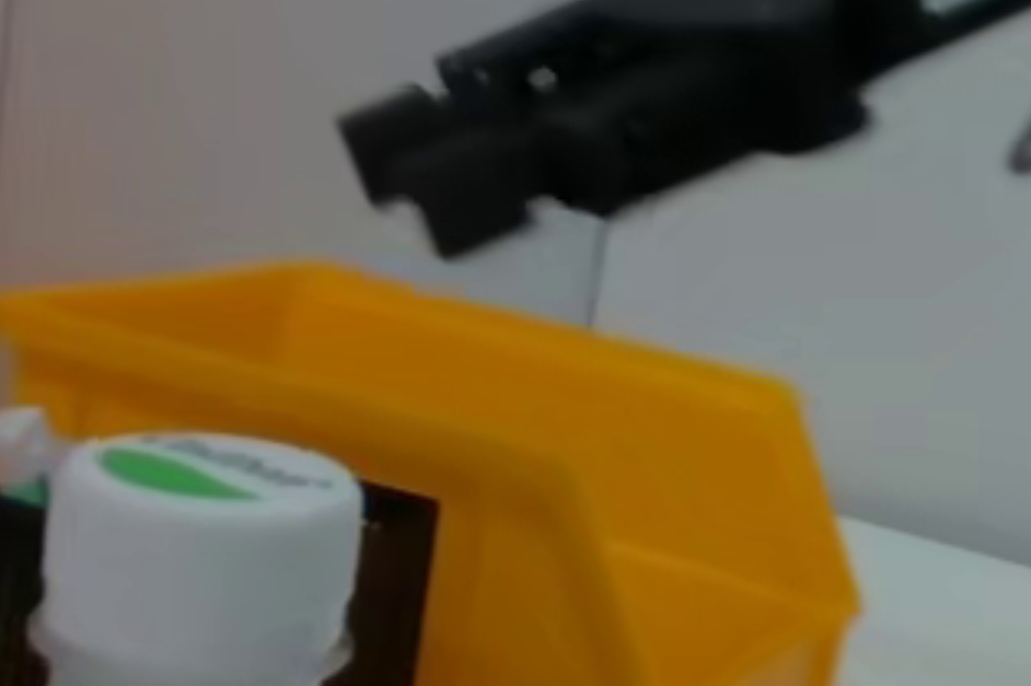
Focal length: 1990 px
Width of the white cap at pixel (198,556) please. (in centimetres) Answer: 3.1 cm
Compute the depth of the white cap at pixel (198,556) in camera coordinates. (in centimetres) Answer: 20.1 cm
